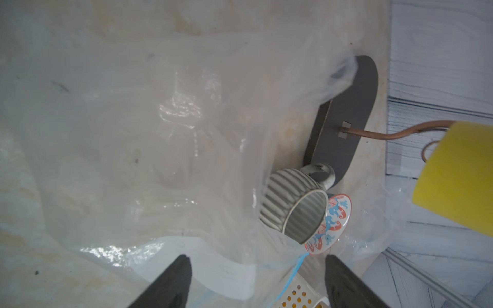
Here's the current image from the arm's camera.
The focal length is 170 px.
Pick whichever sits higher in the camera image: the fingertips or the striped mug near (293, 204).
The striped mug near (293, 204) is higher in the camera image.
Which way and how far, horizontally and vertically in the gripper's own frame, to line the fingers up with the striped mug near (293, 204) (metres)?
Shift 0.050 m right and 0.048 m down.
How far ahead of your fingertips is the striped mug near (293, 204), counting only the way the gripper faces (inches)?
4.0 in in the pointing direction.
